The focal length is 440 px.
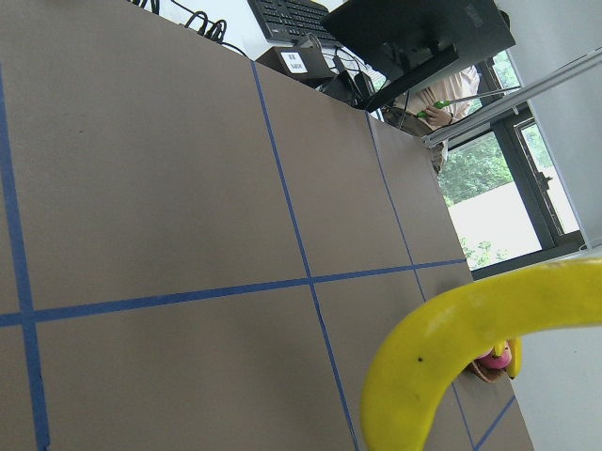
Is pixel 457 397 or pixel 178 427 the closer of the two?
pixel 178 427

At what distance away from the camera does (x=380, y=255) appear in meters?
0.882

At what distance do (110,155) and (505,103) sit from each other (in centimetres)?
113.9

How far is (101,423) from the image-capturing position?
36.8cm

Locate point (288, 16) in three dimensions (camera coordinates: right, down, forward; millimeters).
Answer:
(-33, -558, 1153)

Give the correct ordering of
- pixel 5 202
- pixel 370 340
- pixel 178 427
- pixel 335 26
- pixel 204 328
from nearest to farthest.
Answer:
pixel 5 202, pixel 178 427, pixel 204 328, pixel 370 340, pixel 335 26

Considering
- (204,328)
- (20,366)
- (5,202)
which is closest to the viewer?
(20,366)

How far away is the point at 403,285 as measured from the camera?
91.5cm

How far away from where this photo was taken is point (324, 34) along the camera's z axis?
4.254ft

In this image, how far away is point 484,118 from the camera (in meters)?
1.279

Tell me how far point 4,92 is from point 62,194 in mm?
107

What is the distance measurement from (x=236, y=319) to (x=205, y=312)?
47 mm

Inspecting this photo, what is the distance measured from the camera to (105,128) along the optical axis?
47.5 cm

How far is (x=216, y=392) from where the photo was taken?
0.468m

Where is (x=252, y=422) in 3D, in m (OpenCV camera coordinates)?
(-0.055, 0.220, 0.491)

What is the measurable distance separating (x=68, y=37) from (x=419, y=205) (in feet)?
2.970

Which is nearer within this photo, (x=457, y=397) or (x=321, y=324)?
(x=321, y=324)

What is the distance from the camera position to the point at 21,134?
1.313 ft

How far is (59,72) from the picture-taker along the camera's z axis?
0.454 m

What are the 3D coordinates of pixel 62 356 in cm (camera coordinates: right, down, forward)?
(-19.9, 10.8, 36.3)

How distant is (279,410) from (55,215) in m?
0.333

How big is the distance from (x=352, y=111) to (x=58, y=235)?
0.769 m
